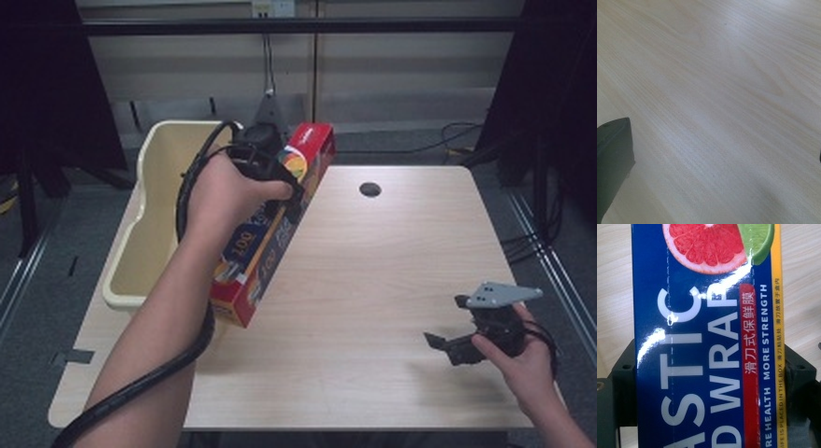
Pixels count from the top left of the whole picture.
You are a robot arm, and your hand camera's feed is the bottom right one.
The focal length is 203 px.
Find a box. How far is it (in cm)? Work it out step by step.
Pixel: (705, 340)
Endpoints: (634, 338), (782, 333)
Span in the image = sqrt((782 - 634)**2 + (338 - 333)**2) = 148 px
True span ~ 5.2 cm
Distance from the camera = focal length * true span / span in the image = 203 * 5.2 / 148 = 7.1 cm
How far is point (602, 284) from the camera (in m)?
0.319
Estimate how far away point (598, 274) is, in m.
0.318
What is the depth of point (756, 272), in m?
0.070
